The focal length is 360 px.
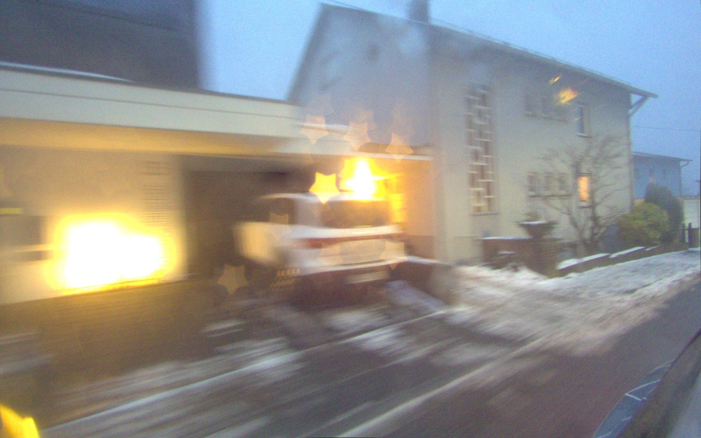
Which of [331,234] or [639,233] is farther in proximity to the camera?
[639,233]

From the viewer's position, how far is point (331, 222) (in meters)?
5.08

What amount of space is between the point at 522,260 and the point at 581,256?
332 cm

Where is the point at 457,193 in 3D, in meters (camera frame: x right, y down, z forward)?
(3.29, -0.59, 10.70)

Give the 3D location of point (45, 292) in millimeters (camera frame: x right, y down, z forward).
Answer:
(-4799, 1196, 5784)

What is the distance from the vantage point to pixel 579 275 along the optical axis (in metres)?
8.76

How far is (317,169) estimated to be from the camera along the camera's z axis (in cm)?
935

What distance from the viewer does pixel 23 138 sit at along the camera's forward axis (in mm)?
5289

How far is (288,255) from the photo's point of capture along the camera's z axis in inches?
212

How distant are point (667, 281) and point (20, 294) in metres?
12.0

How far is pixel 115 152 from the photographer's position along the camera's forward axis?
633cm

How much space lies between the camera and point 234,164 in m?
8.63

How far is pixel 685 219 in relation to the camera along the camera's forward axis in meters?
14.5

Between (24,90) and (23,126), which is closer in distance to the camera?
(24,90)

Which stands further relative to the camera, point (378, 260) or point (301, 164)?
point (301, 164)

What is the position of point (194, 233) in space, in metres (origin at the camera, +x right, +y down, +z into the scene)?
(-3.78, 0.44, 9.08)

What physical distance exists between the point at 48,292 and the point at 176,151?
9.80ft

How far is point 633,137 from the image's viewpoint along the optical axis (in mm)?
16454

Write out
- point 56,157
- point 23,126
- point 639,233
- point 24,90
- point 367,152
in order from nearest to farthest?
point 24,90 < point 23,126 < point 56,157 < point 367,152 < point 639,233

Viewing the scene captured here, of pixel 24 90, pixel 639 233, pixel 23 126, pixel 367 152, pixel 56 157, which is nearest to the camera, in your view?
pixel 24 90

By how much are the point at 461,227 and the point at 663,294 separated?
482 cm

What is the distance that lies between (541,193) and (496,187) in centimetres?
134

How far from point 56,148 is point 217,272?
3424 mm
